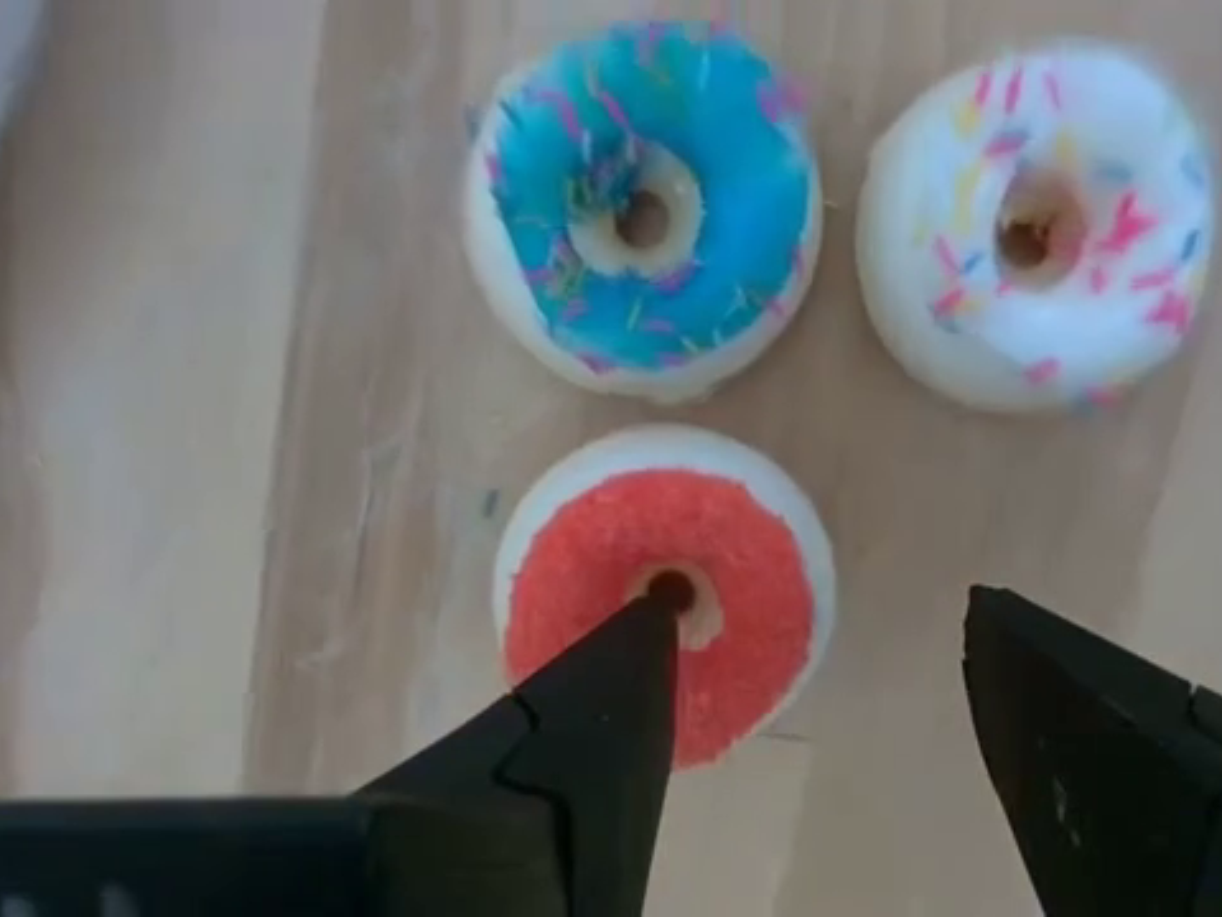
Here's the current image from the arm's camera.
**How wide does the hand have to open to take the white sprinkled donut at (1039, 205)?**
~0.047 metres

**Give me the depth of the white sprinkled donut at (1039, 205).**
~0.115 metres

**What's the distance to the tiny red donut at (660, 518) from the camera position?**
~0.113 metres

